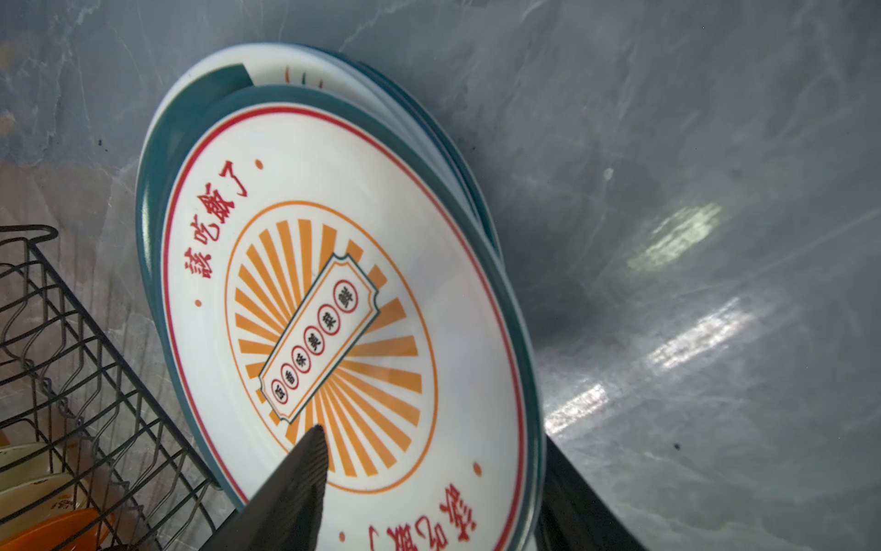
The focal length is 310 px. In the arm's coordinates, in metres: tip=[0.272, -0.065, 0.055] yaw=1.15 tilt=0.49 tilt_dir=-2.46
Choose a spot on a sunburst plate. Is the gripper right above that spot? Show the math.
Sunburst plate: at (334, 310)
Going straight down, the gripper lands at: (433, 432)
Error right in the picture ≈ -0.044 m
Error up in the picture ≈ 0.028 m
Picture right, in the arm's axes = (cos(yaw), sin(yaw)) = (cos(1.15), sin(1.15)) = (0.408, 0.913)
Picture up, in the arm's axes = (-sin(yaw), cos(yaw)) = (-0.913, 0.408)
Move = error right × picture right + error up × picture up = -0.044 × (0.408, 0.913) + 0.028 × (-0.913, 0.408) = (-0.044, -0.029) m
New position = tip + move = (0.272, -0.065) + (-0.044, -0.029) = (0.228, -0.094) m
Length of the move = √((-0.044)² + (-0.029)²) = 0.053 m
Lined up (within 0.02 m)? 0.053 ≥ 0.02, so no
